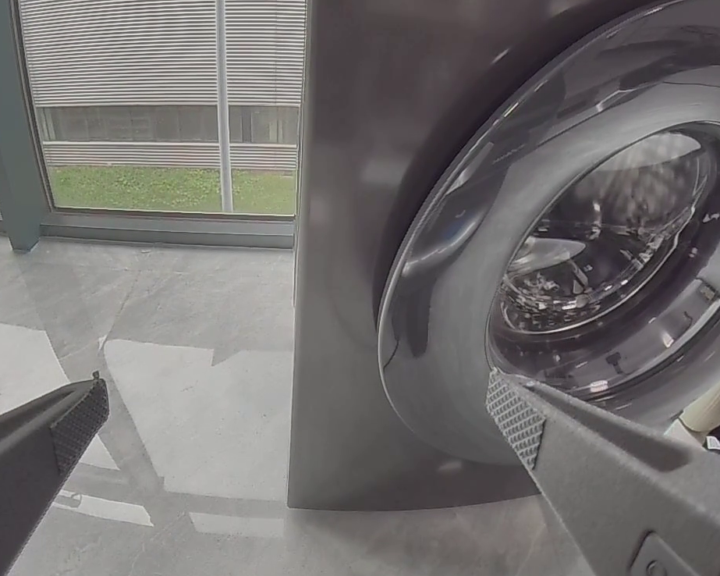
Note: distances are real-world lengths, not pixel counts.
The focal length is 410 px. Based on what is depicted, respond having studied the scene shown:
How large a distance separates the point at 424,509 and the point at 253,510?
258 mm

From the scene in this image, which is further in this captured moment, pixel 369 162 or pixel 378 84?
pixel 369 162

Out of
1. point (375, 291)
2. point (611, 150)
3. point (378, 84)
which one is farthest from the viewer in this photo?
point (375, 291)

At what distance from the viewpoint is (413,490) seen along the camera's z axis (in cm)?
56.6

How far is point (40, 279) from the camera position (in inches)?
33.84

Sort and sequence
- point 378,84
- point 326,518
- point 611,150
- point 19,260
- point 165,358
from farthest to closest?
point 19,260
point 165,358
point 326,518
point 611,150
point 378,84

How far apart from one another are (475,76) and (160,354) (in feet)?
2.568

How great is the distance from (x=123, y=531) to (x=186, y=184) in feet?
2.765

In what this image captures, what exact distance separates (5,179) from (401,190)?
1.093m

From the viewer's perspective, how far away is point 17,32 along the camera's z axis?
656mm

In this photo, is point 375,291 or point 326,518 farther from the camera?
point 326,518

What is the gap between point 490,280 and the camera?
11.44 inches

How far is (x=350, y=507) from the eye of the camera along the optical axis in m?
0.595

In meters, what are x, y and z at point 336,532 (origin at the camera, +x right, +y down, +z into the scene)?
(-0.024, 0.369, 0.590)

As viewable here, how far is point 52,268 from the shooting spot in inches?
35.38

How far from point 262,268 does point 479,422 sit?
2.429 feet

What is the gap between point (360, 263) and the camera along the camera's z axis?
29.3cm

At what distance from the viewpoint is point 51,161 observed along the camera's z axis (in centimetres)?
91.6

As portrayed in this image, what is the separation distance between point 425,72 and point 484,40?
0.040m

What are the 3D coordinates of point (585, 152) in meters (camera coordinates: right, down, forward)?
(0.144, -0.076, 0.232)

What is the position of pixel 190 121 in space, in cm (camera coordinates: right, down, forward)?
(-42.8, -41.3, 91.0)

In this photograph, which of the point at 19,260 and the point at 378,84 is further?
the point at 19,260

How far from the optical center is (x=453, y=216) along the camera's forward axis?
0.777ft
